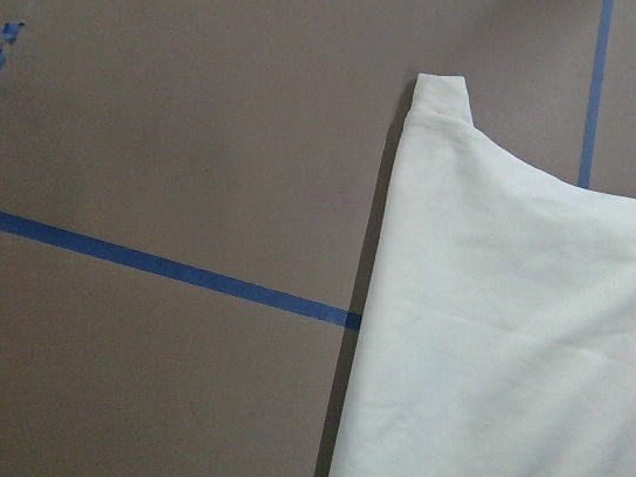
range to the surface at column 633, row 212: 406 mm
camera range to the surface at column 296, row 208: 346 mm
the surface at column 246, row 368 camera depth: 321 mm
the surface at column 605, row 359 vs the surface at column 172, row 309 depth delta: 58 mm
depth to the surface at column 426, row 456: 334 mm
